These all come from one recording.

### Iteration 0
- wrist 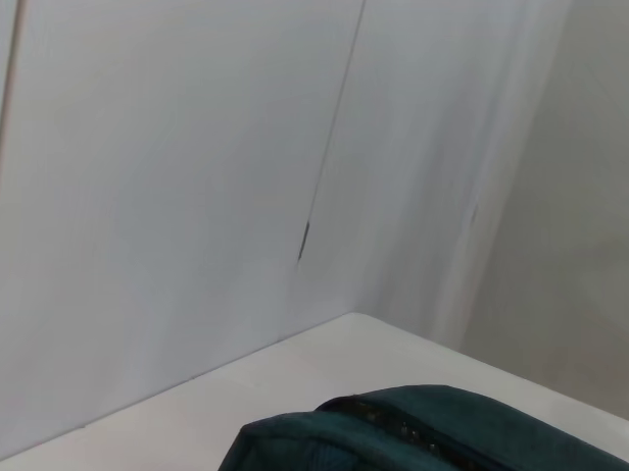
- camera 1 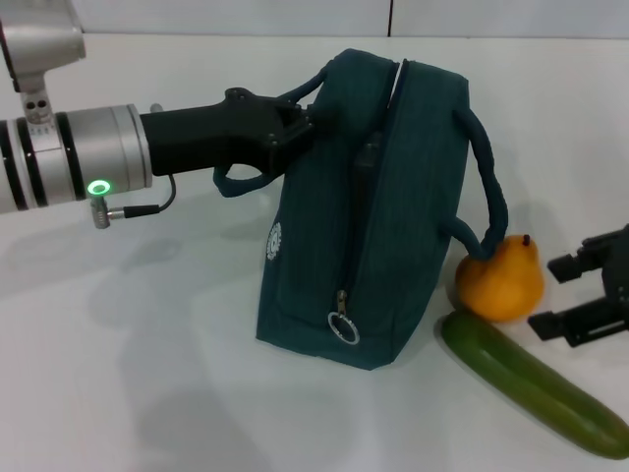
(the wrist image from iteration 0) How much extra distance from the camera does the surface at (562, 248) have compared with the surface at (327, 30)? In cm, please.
96.8 cm

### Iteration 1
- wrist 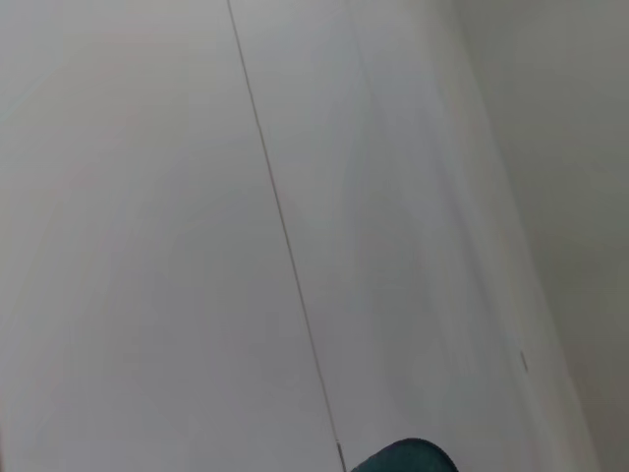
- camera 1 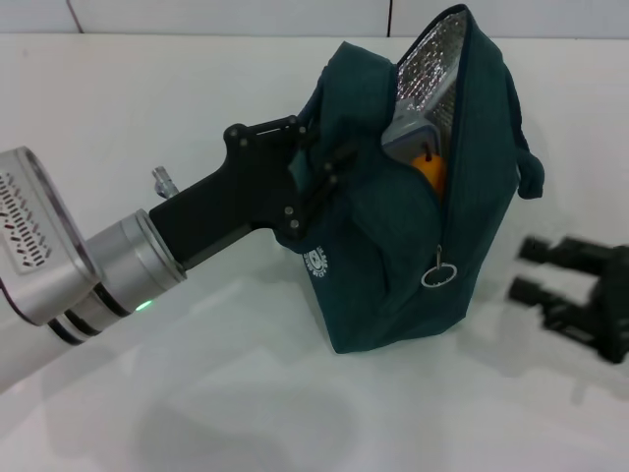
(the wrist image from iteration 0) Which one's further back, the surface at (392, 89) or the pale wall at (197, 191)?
The surface at (392, 89)
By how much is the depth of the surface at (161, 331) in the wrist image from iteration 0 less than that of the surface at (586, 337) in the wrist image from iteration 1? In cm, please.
99.9 cm
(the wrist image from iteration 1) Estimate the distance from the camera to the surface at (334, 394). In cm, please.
70.2 cm
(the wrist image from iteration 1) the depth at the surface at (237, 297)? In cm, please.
61.5 cm
